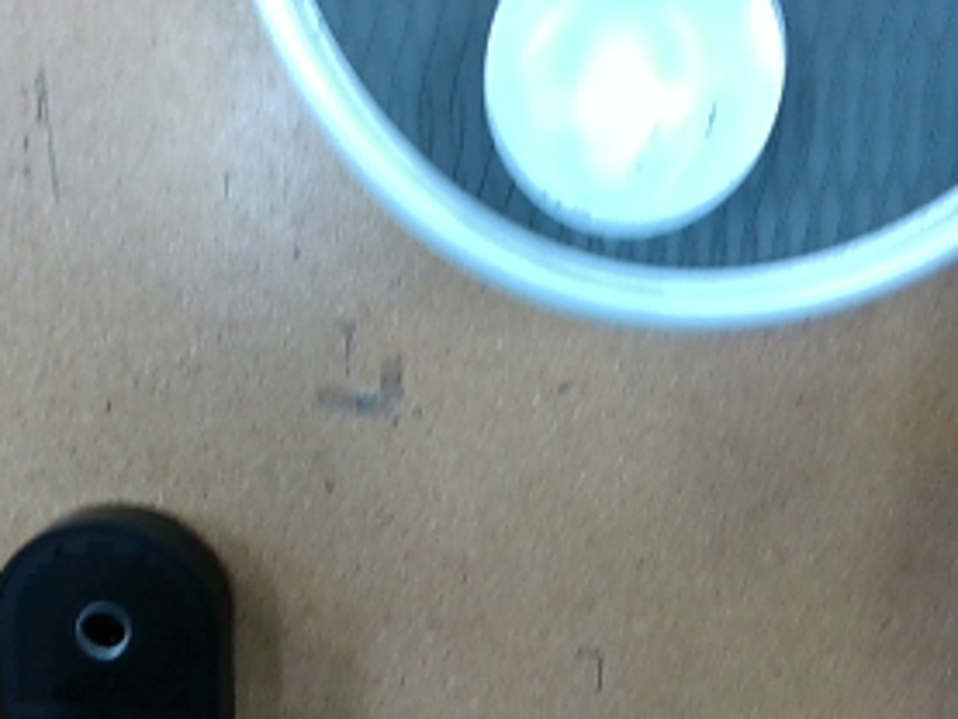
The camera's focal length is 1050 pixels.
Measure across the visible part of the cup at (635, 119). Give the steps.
Actual span: about 7.2 cm
Edges: (489, 119), (772, 119)
Apparent span = 772 - 489 = 283 px
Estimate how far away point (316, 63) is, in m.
0.329
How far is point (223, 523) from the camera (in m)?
0.562
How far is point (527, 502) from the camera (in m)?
0.556
